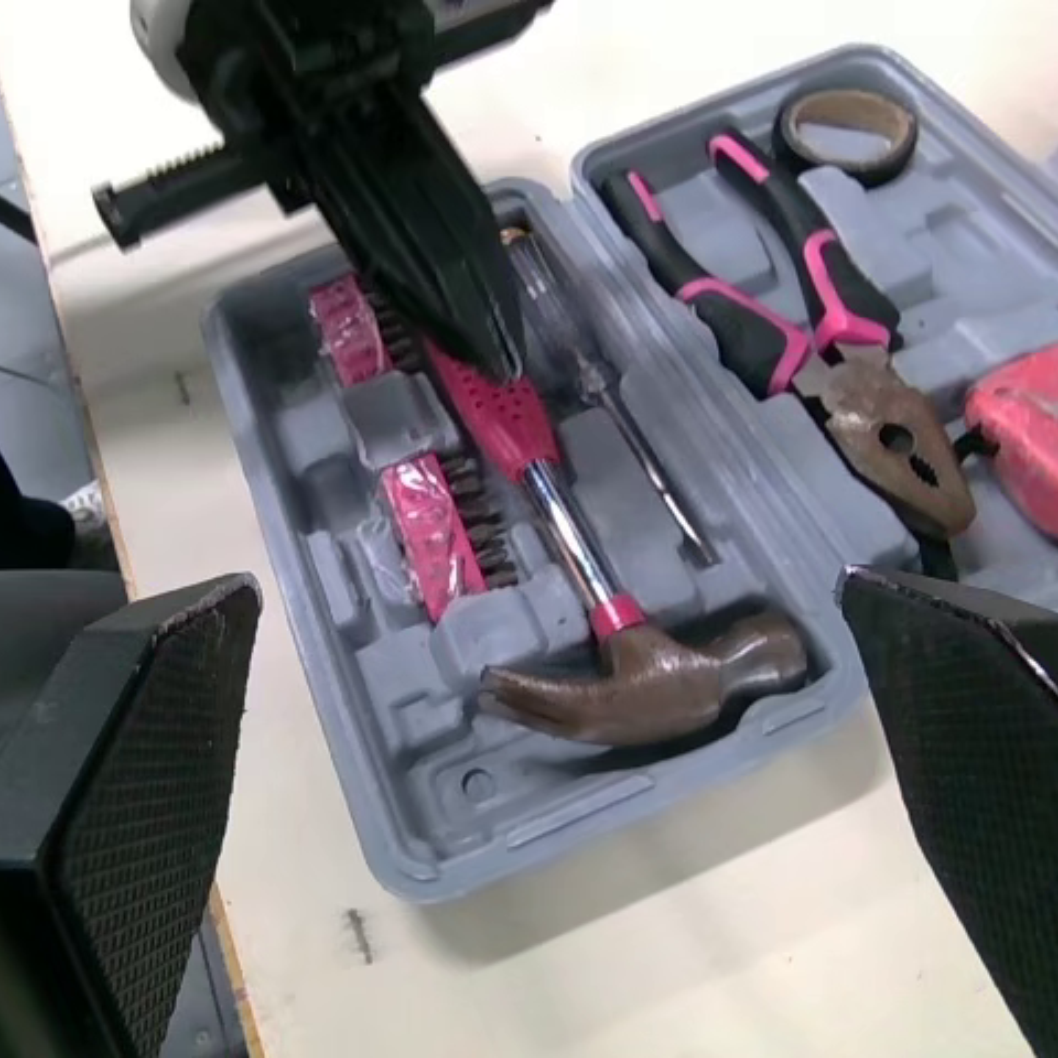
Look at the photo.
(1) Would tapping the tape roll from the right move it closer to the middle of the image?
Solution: yes
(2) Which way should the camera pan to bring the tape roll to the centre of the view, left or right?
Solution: right
